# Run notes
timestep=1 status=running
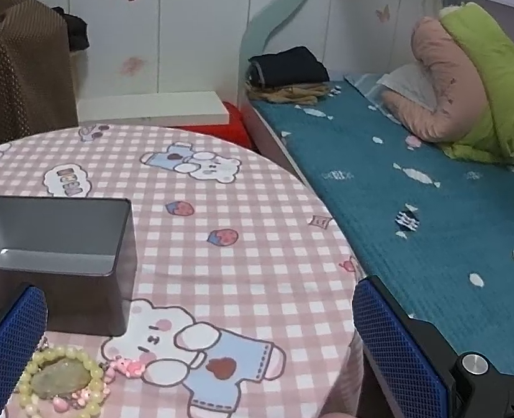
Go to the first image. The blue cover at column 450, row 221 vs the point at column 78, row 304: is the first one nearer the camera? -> no
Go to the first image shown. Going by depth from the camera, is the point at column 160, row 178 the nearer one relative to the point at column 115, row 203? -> no
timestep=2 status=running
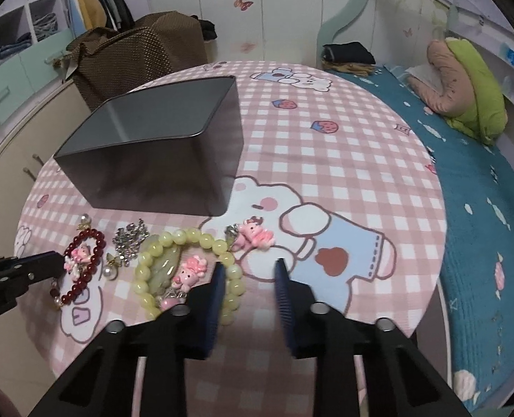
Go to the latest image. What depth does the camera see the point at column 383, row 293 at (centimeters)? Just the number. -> 11.3
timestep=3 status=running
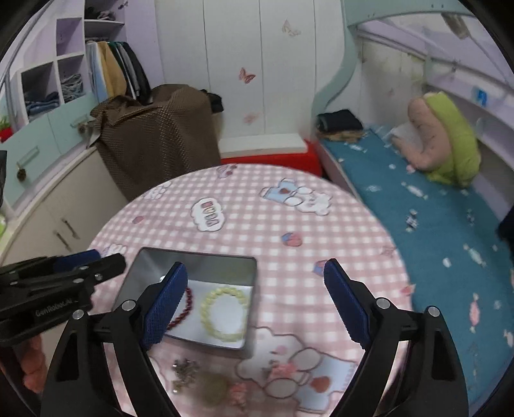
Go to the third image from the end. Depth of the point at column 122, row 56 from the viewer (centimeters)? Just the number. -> 154.9
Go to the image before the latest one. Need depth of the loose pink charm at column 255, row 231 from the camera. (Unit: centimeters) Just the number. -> 14.2
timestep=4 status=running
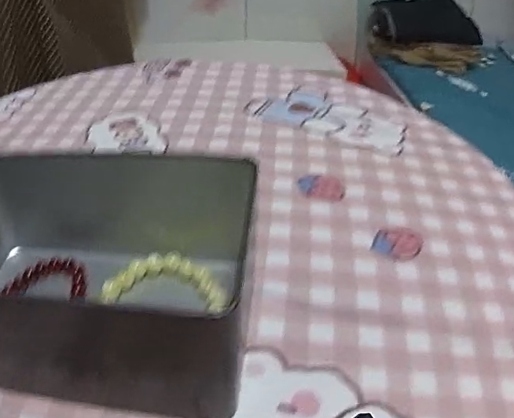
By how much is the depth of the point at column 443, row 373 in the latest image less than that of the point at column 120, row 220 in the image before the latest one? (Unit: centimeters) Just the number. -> 15.6
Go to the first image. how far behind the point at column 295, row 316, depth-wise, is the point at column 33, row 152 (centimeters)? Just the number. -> 18.4
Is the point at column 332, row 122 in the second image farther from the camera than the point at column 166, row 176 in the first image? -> no
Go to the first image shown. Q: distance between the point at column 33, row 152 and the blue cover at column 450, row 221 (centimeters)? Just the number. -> 100.6
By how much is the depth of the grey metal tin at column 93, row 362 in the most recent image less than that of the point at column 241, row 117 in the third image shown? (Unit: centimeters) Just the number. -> 127.9
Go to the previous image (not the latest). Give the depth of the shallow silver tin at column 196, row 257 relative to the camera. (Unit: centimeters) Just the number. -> 20.8
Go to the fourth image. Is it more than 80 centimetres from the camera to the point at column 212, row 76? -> no
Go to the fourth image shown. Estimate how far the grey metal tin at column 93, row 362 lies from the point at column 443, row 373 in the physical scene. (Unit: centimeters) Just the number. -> 15.8
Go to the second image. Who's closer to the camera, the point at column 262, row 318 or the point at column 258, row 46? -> point at column 262, row 318
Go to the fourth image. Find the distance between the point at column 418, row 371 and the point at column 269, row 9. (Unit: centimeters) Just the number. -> 155.7
